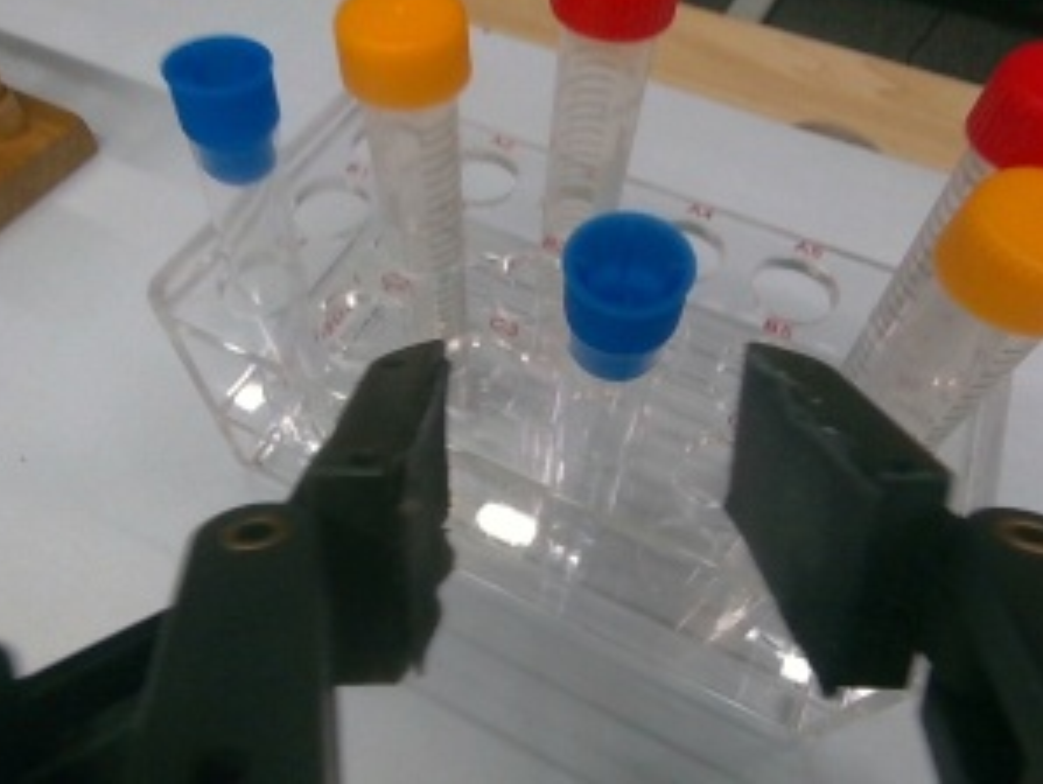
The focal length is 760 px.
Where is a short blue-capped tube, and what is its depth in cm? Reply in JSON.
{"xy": [628, 295], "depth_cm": 9.4}
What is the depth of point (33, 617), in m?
0.18
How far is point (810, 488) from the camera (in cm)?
8.0
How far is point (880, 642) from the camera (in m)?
0.07
